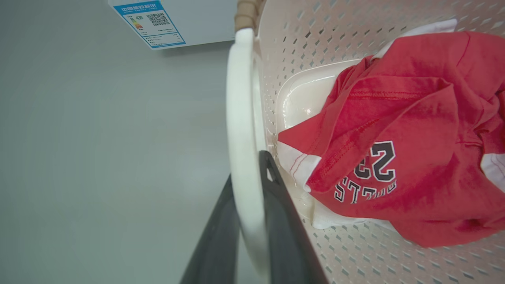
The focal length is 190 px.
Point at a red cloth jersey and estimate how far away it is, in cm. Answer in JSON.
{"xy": [395, 157], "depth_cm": 14.4}
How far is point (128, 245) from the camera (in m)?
0.269
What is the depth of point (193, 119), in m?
0.296
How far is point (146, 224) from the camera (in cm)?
27.3
